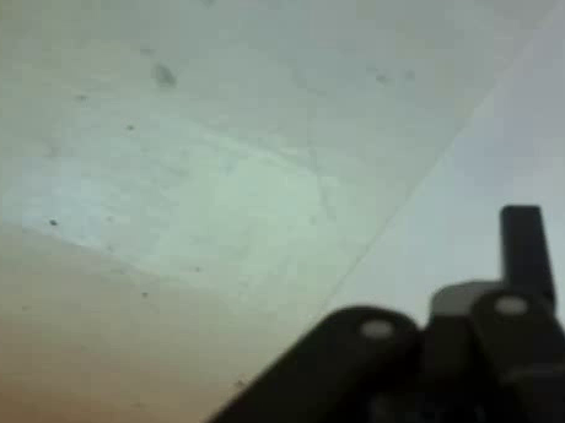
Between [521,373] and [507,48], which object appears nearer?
[521,373]

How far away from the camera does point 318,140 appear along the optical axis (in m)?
0.18

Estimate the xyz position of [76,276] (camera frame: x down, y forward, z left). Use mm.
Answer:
(13, 195, 40)

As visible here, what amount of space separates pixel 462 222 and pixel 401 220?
0.042 feet

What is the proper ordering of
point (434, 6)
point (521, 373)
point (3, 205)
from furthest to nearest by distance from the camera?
point (3, 205), point (434, 6), point (521, 373)

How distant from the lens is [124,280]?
0.20 m

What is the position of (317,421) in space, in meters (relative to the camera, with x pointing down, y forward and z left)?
(0.023, 0.102, -0.004)

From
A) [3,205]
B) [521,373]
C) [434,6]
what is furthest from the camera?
[3,205]

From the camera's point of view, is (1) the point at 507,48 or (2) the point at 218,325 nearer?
(1) the point at 507,48

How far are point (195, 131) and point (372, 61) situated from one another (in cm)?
3.6

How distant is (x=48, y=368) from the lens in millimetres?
209

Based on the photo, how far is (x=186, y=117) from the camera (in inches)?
6.85

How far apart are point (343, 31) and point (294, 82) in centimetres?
1.4

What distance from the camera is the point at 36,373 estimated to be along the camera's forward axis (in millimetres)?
209

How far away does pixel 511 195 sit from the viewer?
0.594 ft

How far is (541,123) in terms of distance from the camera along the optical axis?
172 mm

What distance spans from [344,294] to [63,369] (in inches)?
2.46

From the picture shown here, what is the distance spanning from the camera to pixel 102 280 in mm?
196

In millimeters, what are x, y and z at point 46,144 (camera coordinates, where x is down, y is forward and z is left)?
(-13, 178, 42)

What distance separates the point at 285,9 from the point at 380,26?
0.02 metres

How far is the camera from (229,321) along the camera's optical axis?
0.659 feet

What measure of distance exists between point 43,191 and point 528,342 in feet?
0.35

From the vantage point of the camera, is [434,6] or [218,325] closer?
[434,6]
